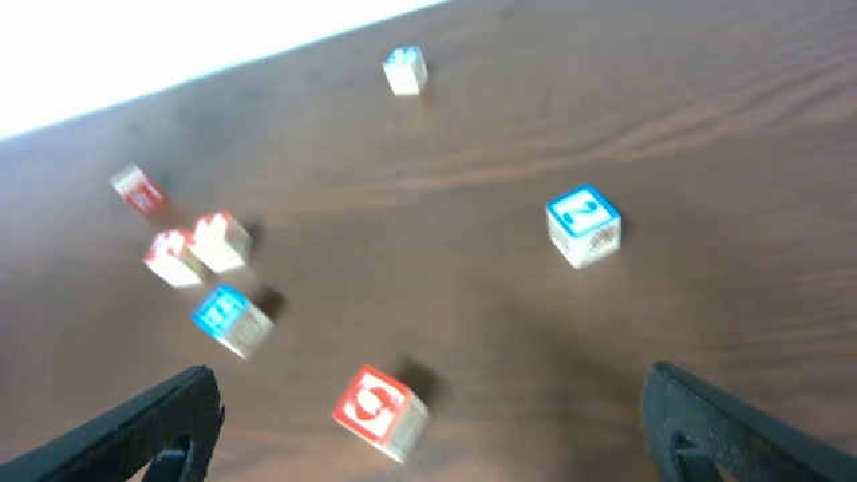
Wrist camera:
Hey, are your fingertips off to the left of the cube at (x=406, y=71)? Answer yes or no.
no

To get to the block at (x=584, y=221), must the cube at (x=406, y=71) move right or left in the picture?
right

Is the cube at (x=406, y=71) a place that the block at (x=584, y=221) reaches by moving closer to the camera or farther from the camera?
farther

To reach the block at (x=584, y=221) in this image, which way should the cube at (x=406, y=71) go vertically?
down

